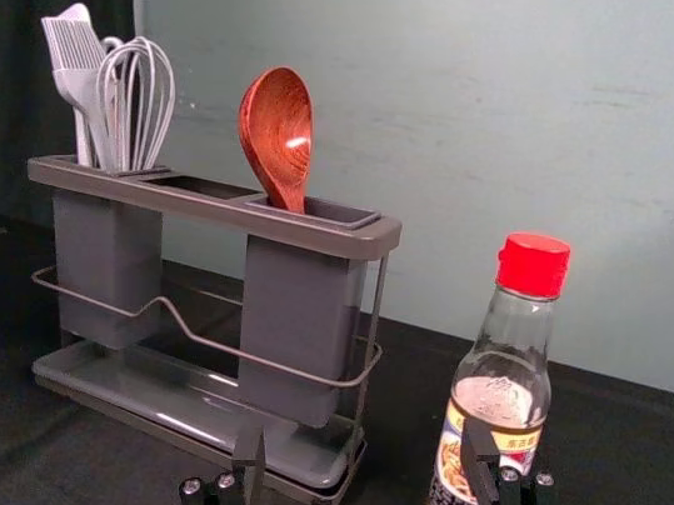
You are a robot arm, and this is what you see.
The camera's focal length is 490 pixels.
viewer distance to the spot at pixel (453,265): 82 cm.
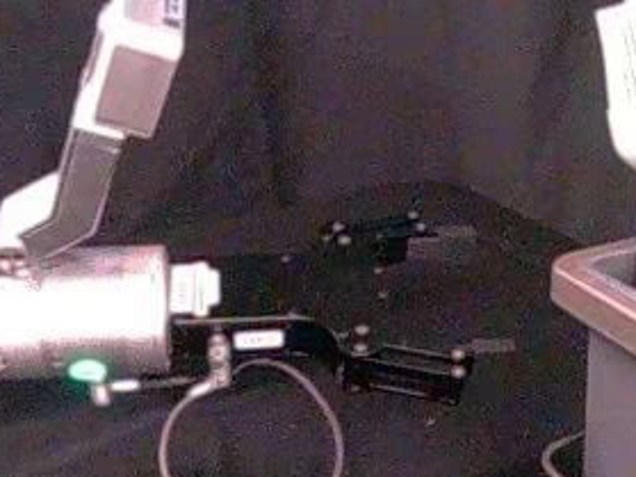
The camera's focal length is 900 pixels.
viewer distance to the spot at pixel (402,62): 86 cm.
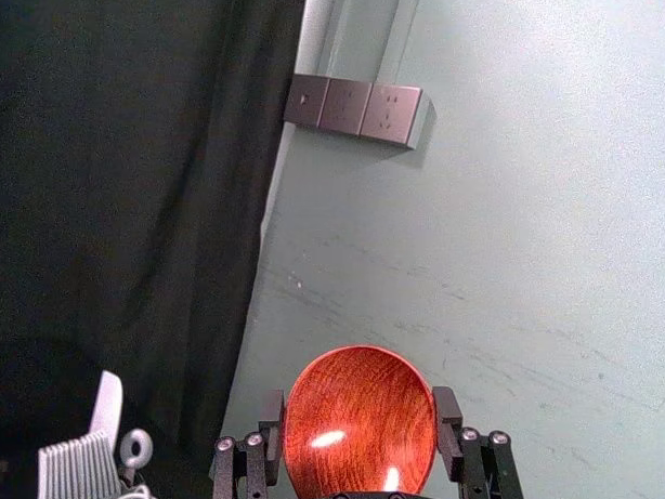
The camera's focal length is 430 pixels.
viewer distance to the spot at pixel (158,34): 67 cm.
